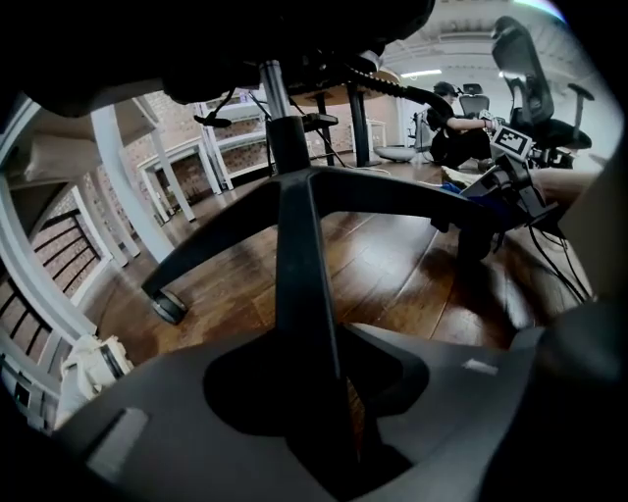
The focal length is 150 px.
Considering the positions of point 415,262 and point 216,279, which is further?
point 216,279

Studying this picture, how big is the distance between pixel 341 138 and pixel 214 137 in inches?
108.56

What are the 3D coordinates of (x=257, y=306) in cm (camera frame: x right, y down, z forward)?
(-9.4, 9.3, 22.7)

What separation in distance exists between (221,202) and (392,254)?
132.5cm

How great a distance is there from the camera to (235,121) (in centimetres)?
172.3

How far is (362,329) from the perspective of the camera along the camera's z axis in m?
0.082

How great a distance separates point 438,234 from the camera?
0.279 meters

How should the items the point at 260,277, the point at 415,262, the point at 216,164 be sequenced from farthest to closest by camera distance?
the point at 216,164, the point at 260,277, the point at 415,262

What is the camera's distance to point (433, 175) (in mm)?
685

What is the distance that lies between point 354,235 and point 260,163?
2650 millimetres

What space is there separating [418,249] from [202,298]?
45.2 cm

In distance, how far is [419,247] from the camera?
263mm

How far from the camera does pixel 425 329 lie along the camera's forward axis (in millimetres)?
147

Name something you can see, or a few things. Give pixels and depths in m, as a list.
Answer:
- wooden floor (392, 265): 0.243 m

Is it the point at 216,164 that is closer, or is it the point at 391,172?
the point at 391,172

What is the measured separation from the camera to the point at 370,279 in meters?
0.229

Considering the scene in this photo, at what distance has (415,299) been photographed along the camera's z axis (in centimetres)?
18.3

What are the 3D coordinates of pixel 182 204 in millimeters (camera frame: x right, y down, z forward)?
(-896, -312, 779)
